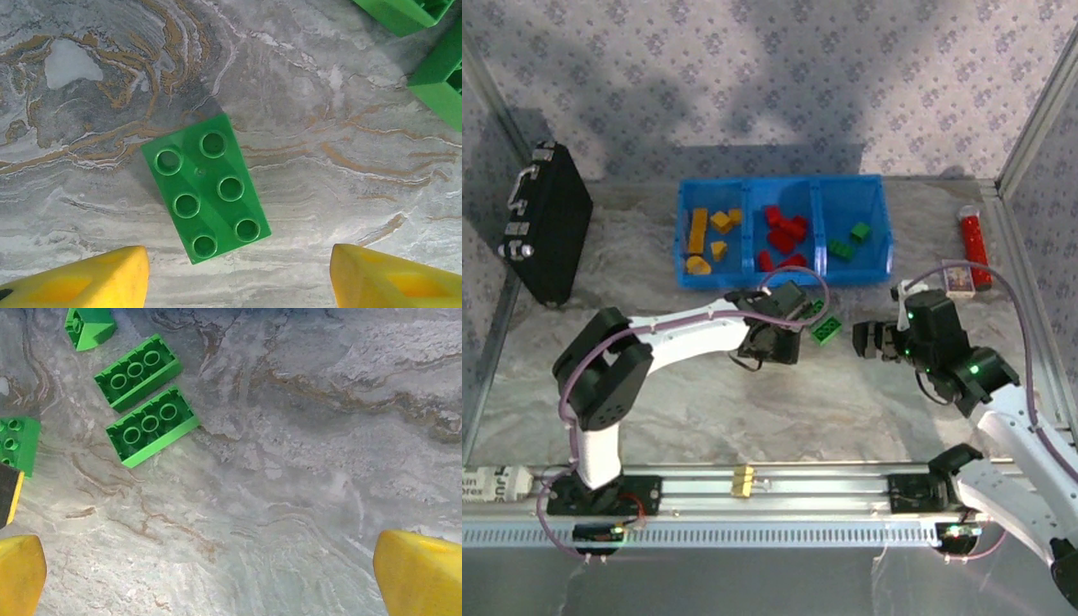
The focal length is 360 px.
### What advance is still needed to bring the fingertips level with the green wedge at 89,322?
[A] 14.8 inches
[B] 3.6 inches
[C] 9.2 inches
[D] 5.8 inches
C

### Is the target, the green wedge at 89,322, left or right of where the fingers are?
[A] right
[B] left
B

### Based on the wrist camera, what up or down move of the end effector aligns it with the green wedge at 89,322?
0.6 inches up

